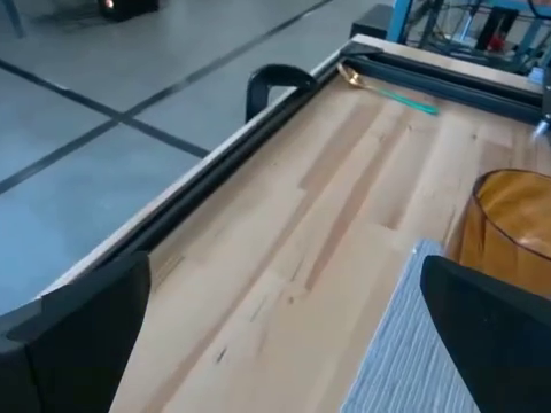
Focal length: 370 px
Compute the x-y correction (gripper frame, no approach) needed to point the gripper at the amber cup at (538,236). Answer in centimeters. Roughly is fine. 20 centimeters right, 6 centimeters down
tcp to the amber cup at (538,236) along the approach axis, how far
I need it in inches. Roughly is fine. 6 inches
